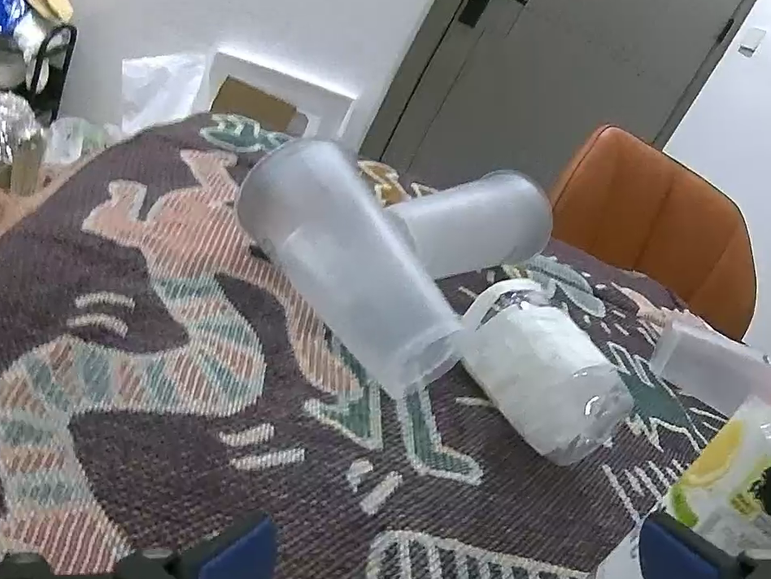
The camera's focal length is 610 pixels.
Prompt: What horizontal direction, left or right, takes the frosted cup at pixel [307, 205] to the woven patterned cloth at pixel [117, 381] in this picture?
Response: left

Prompt: Is the frosted cup narrow enough for the robot's fingers, which open to 2 inches?
Response: Nope.

Prompt: For the frosted cup to reach the woven patterned cloth at pixel [117, 381], which vertical direction in the image does it need to move?
Response: down

